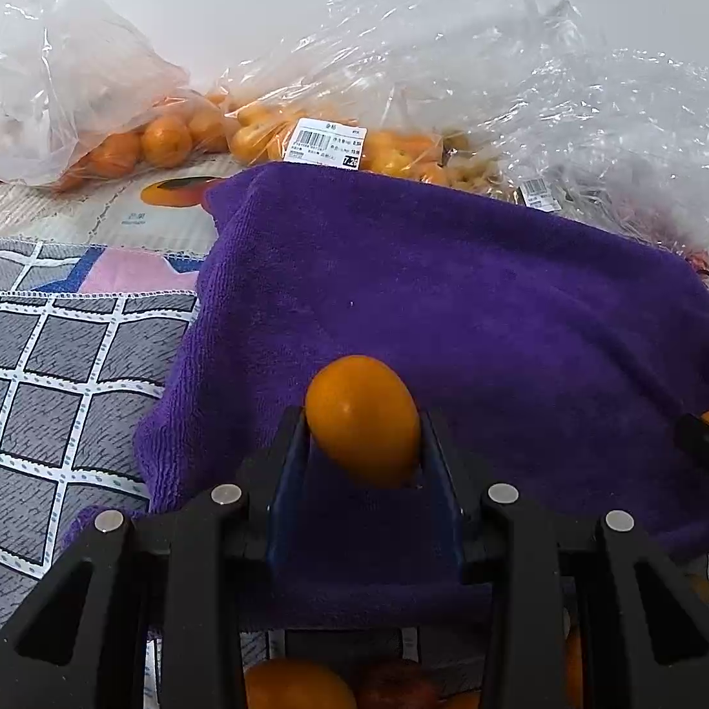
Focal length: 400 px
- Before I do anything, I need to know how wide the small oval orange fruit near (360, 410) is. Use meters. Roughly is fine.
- ~0.04 meters
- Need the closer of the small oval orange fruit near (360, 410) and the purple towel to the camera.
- the small oval orange fruit
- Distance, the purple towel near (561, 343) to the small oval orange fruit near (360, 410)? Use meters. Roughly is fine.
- ~0.14 meters
